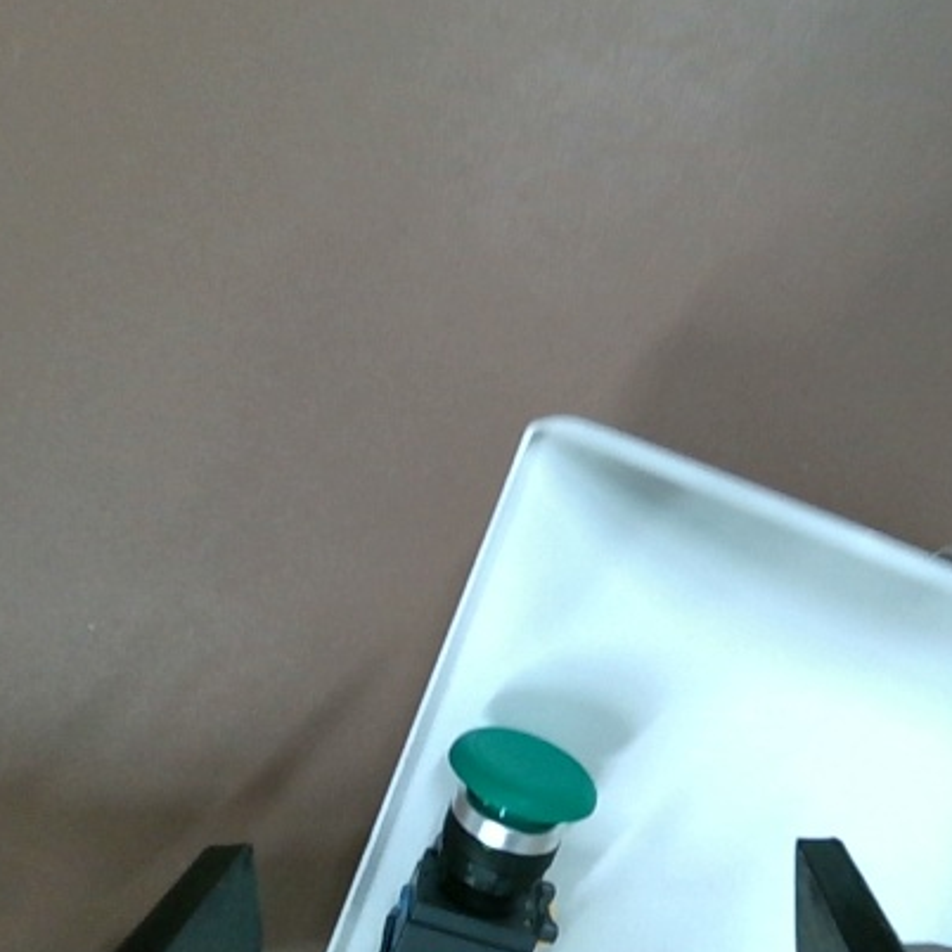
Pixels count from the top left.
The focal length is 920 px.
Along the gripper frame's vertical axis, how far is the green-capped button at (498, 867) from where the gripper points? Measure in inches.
Down 1.2 inches
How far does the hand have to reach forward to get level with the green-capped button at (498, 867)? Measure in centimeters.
5.8 centimeters
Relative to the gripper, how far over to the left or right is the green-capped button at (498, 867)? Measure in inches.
Left 0.4 inches
